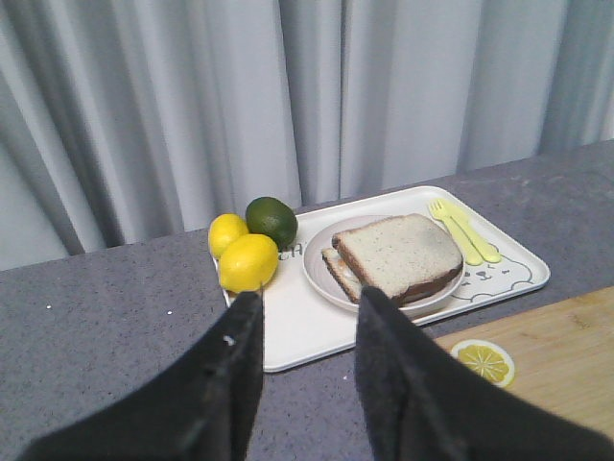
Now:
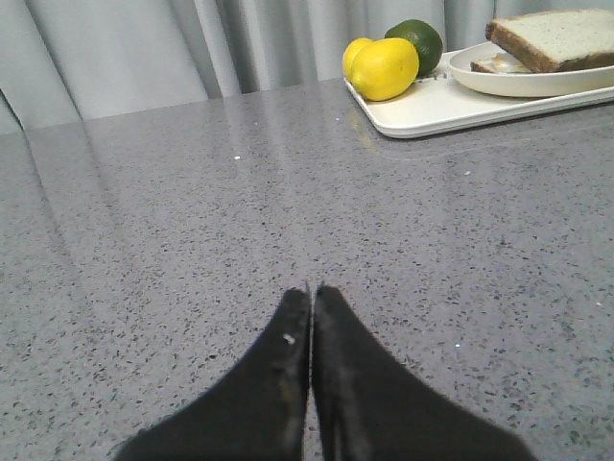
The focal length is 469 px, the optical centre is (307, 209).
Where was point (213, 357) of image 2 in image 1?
out of view
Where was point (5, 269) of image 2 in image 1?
out of view
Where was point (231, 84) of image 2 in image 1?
[92, 236]
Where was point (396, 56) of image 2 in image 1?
[257, 261]
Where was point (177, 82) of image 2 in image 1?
[31, 241]
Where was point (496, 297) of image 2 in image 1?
out of view
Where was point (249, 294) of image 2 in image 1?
out of view
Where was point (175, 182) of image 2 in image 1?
hidden
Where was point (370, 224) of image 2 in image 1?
out of view
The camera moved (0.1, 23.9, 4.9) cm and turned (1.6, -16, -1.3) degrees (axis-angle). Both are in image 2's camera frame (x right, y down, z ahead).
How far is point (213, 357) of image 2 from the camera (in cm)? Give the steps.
In image 1: out of view, so can't triangulate
Depth ≈ 21.2 cm
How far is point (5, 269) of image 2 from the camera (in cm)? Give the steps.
In image 1: out of view, so can't triangulate
Depth ≈ 32.5 cm
